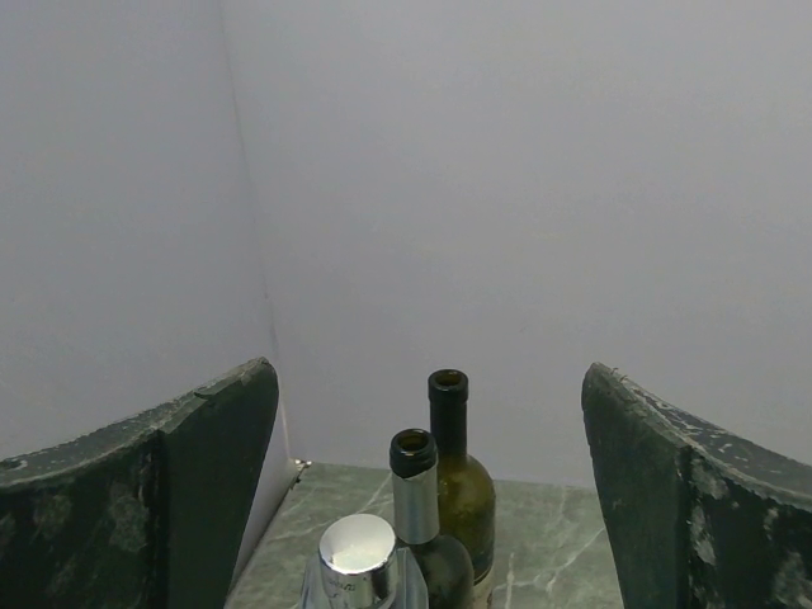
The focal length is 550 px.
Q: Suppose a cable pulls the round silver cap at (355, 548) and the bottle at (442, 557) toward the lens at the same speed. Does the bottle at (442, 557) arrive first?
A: no
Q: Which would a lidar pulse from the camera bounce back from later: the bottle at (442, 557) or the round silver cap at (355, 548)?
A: the bottle
